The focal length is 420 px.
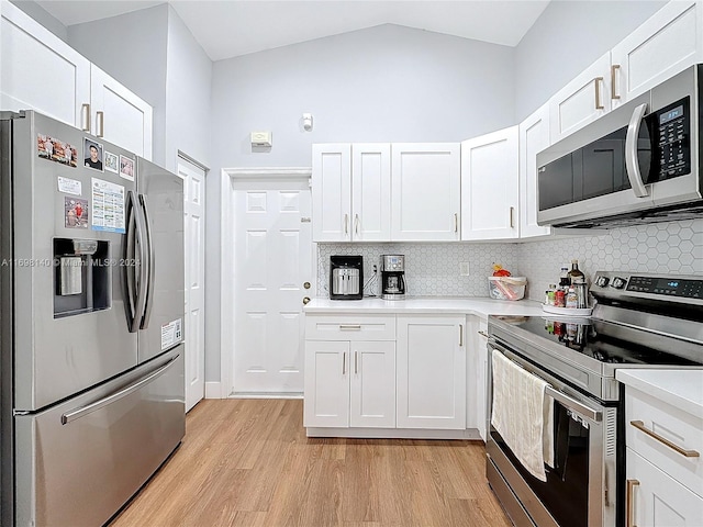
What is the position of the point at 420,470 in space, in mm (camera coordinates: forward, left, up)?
(2420, -397, -1196)

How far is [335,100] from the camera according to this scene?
11.6 ft

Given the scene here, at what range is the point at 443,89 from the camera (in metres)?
3.51

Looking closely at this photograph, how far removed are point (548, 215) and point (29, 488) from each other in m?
2.43

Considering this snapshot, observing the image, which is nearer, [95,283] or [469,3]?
[95,283]

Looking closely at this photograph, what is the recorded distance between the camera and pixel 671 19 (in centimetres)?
141

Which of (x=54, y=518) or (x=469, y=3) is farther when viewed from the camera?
(x=469, y=3)

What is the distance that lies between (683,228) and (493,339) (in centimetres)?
94

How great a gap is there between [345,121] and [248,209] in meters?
1.13

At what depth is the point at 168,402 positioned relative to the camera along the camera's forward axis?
2.40 meters

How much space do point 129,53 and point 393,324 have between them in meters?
2.50

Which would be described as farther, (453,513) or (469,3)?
(469,3)

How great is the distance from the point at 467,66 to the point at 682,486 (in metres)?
3.35

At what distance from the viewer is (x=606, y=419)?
3.90ft

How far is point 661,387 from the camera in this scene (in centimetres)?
102

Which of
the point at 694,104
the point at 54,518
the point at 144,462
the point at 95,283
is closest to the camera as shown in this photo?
the point at 694,104

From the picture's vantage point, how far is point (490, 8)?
10.1 feet

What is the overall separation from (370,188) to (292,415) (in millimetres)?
1865

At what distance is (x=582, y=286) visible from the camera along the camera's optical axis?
235 centimetres

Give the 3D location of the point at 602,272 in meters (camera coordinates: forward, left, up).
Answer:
(2.17, -1.30, -0.05)

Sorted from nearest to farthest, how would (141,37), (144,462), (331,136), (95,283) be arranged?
1. (95,283)
2. (144,462)
3. (141,37)
4. (331,136)

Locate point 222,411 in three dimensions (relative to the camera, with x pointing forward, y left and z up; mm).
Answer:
(3338, 1029, -1177)

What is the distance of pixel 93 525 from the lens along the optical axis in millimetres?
1741
